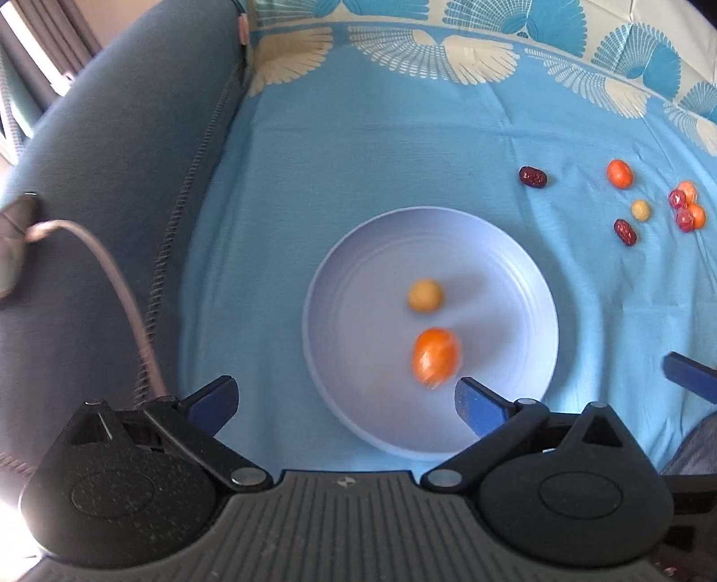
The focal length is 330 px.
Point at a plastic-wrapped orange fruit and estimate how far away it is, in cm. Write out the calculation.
Pixel: (437, 350)
Endpoints: (431, 388), (441, 328)
Size in the image = sqrt((441 - 431)**2 + (388 - 328)**2) = 61 px
Real size ~ 4.3 cm
Distance from the camera = focal length * real size / size in the image = 330 * 4.3 / 61 = 23.3 cm
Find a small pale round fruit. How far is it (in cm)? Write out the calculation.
Pixel: (426, 292)
Endpoints: (408, 295), (443, 295)
Size in the image = 443 - 408 = 35 px
Real size ~ 2.8 cm
Distance from the camera = focal length * real size / size in the image = 330 * 2.8 / 35 = 26.4 cm
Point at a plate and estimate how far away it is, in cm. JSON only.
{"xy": [362, 330], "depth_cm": 25.1}
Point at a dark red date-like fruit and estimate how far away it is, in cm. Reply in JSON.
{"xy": [531, 176], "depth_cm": 29.3}
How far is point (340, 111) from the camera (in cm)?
34.9
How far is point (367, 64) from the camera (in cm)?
38.5
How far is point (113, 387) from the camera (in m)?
0.177
